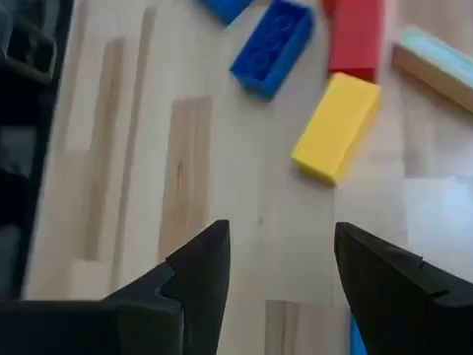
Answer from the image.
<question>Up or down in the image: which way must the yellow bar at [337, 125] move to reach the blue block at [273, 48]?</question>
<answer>up</answer>
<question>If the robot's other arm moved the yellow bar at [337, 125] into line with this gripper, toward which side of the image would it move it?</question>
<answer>left</answer>
